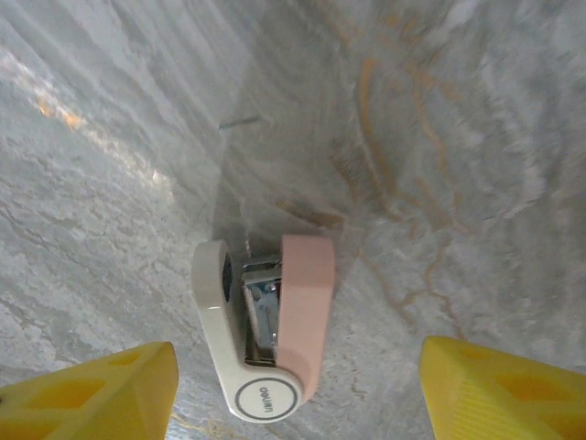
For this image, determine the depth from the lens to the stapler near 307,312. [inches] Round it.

4 inches

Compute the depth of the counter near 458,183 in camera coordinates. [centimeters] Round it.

12 centimeters

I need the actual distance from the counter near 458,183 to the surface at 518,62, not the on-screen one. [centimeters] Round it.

4 centimeters

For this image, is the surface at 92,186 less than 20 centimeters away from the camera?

yes

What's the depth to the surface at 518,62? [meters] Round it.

0.10 meters

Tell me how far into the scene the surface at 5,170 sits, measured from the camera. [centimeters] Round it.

11 centimeters

